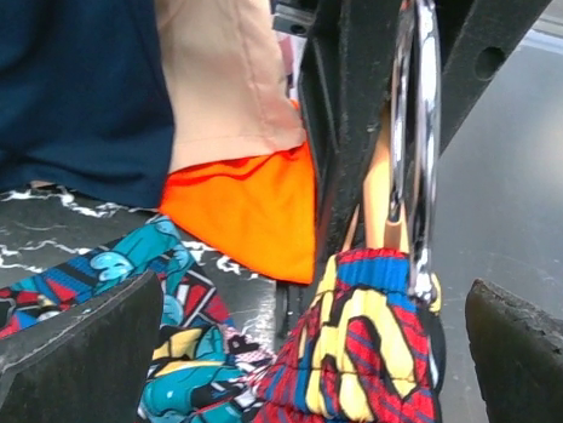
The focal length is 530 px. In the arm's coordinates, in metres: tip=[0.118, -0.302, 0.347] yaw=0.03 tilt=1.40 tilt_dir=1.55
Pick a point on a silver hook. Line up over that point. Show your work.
Silver hook: at (421, 217)
Going straight down, the gripper lands at: (309, 285)
Offset right in the image ≈ 0.017 m
Offset up in the image ≈ 0.004 m
Image right, in the arm's axes = (cos(yaw), sin(yaw)) = (cos(0.03), sin(0.03)) = (1.000, 0.030)
Image up, in the arm's axes = (-sin(yaw), cos(yaw)) = (-0.030, 1.000)
Move = offset right * image right + offset up * image up = 0.017 * (1.000, 0.030) + 0.004 * (-0.030, 1.000) = (0.017, 0.005) m
Goal = tip + move = (0.118, -0.302) + (0.017, 0.005) = (0.135, -0.297) m
Distance to move = sqrt(0.017^2 + 0.005^2) = 0.018 m
Already lined up (within 0.02 m)? 0.018 < 0.02, so yes
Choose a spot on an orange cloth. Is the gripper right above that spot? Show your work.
Orange cloth: at (239, 203)
Going straight down, the gripper lands at: (309, 285)
Offset right in the image ≈ 0.018 m, after correcting for the viewing angle (in raw pixels, the point is left of the landing spot)
Offset up in the image ≈ 0.215 m
Image right, in the arm's axes = (cos(yaw), sin(yaw)) = (cos(0.03), sin(0.03)) = (1.000, 0.030)
Image up, in the arm's axes = (-sin(yaw), cos(yaw)) = (-0.030, 1.000)
Move = offset right * image right + offset up * image up = 0.018 * (1.000, 0.030) + 0.215 * (-0.030, 1.000) = (0.012, 0.216) m
Goal = tip + move = (0.118, -0.302) + (0.012, 0.216) = (0.130, -0.086) m
Distance to move = sqrt(0.012^2 + 0.216^2) = 0.216 m
Lined up (within 0.02 m)? 0.216 >= 0.02, so no
